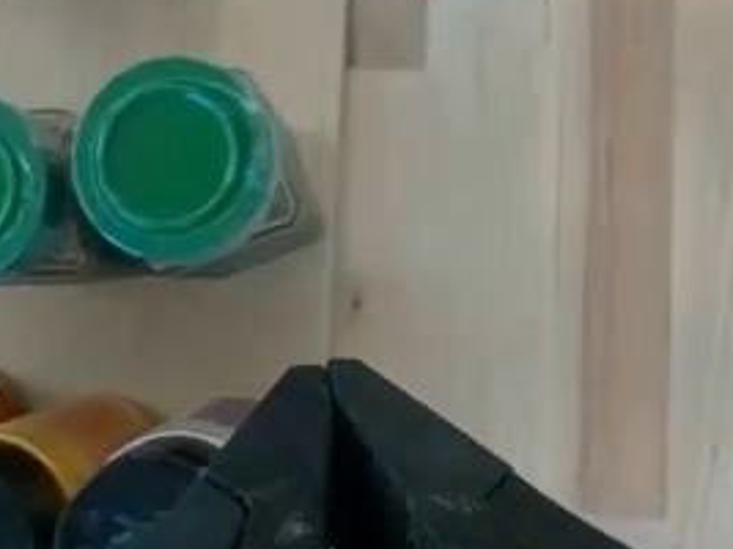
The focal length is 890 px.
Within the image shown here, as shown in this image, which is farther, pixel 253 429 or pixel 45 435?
pixel 45 435

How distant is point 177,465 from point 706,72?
246mm

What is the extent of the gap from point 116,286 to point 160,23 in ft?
0.301

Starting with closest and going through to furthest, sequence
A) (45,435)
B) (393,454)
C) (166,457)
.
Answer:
(393,454) < (166,457) < (45,435)

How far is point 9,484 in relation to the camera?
184 millimetres

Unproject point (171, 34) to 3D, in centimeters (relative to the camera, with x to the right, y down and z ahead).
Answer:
(-6.7, -8.2, 29.6)

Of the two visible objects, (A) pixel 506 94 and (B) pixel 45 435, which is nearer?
(B) pixel 45 435

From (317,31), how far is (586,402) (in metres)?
0.161

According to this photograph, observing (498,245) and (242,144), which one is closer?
(242,144)

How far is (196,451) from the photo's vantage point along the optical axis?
19.2 centimetres

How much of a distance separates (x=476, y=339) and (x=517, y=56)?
105 mm

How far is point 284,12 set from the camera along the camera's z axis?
11.60 inches

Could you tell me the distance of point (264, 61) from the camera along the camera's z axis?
0.966ft

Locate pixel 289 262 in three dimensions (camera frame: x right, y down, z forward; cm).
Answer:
(-2.6, -0.4, 29.4)

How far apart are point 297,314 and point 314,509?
0.224 meters

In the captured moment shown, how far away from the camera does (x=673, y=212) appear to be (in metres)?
0.333

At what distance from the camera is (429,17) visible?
1.105 feet

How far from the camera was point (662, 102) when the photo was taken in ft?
1.094

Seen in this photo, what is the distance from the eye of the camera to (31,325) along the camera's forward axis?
0.965ft

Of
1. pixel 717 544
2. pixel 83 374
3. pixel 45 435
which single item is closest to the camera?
pixel 45 435

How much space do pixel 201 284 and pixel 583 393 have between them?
0.142 meters

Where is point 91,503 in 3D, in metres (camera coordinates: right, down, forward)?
(-0.058, 0.048, 0.181)

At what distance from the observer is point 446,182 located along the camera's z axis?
0.335 metres
